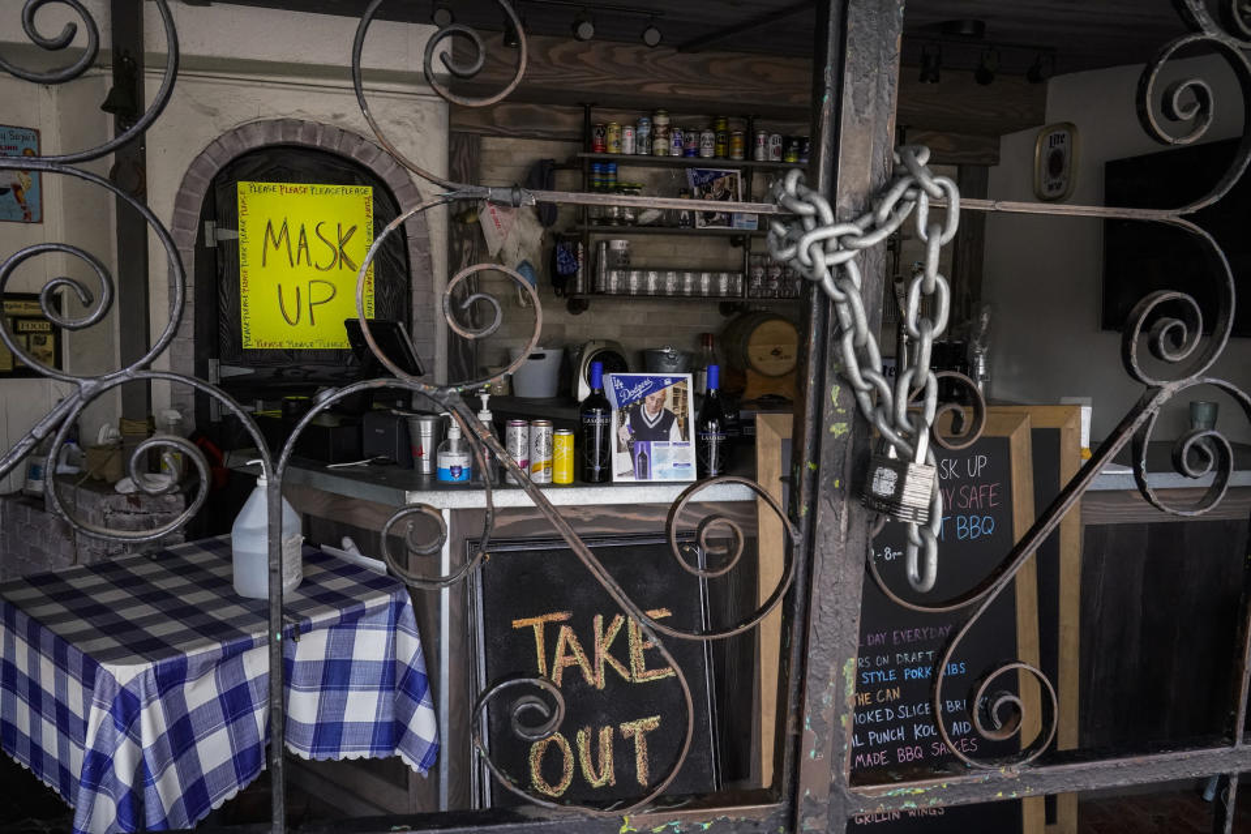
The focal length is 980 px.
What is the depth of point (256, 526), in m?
2.191
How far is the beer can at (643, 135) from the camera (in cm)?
532.0
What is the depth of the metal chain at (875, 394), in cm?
80.8
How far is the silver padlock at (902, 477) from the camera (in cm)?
78.6
